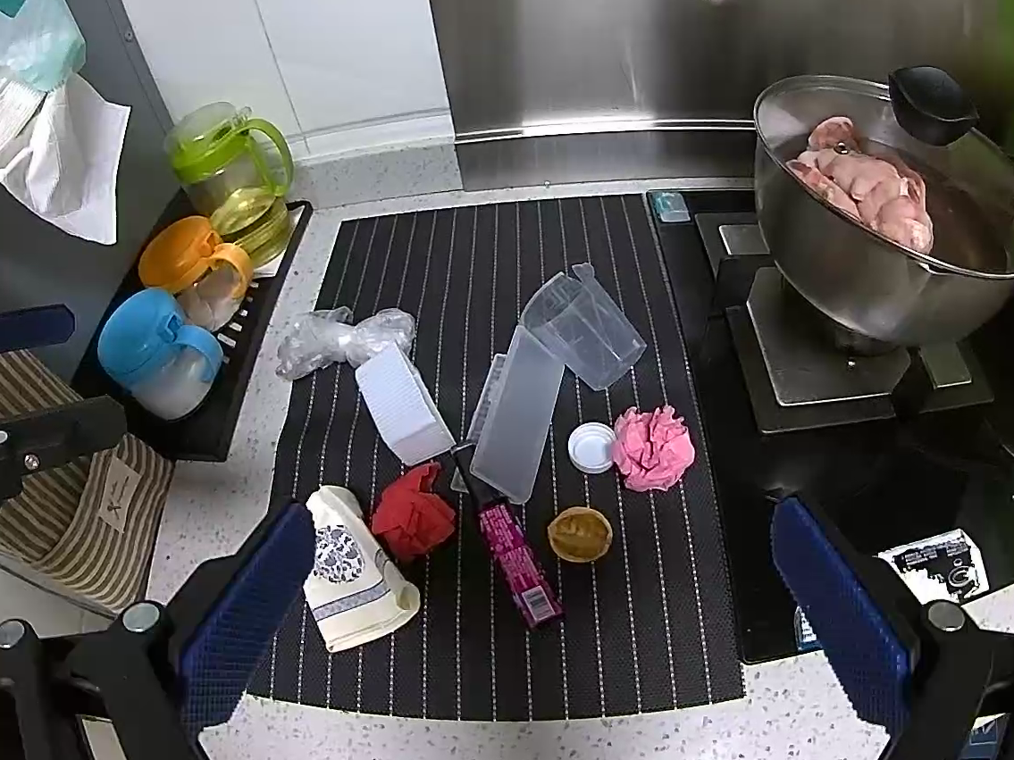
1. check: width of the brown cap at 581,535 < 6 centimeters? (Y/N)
Y
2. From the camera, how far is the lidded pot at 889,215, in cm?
28.1
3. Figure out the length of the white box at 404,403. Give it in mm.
79
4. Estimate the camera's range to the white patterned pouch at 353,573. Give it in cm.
30.5
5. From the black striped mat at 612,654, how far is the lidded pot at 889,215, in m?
0.308
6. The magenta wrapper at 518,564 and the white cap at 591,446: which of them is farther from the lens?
white cap
